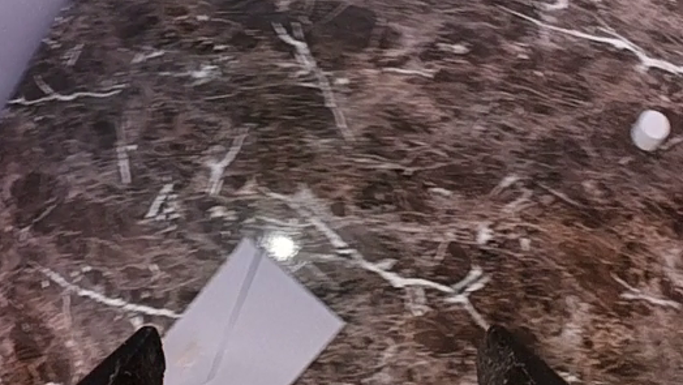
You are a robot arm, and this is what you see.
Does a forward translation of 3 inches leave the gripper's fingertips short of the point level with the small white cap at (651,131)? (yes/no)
Yes
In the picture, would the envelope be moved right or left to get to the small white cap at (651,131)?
right
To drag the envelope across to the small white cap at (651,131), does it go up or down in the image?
up
